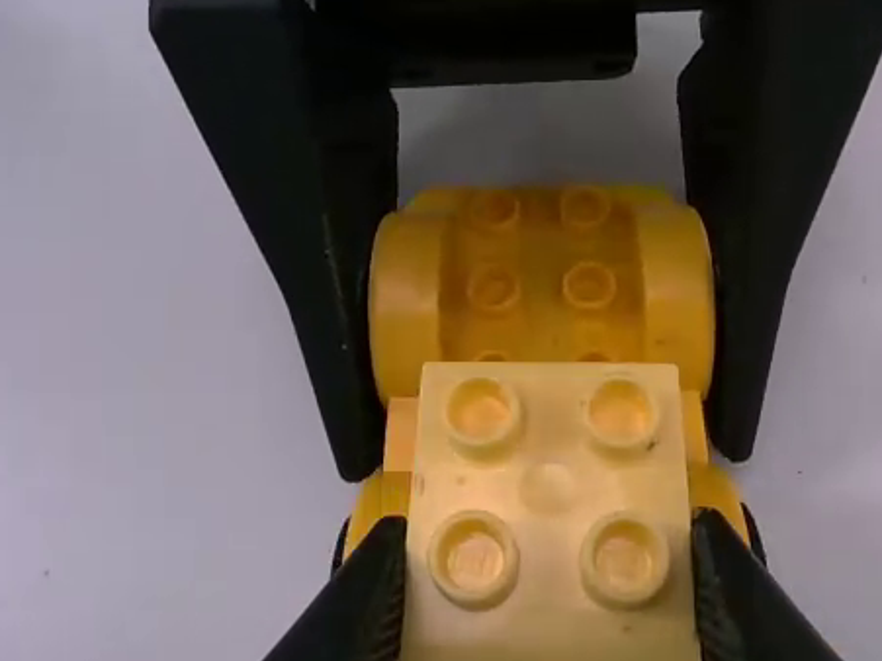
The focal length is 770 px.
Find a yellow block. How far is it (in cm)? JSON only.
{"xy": [550, 624], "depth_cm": 8.2}
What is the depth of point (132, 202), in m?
0.17
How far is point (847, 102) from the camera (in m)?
0.10
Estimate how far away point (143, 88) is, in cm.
19.3
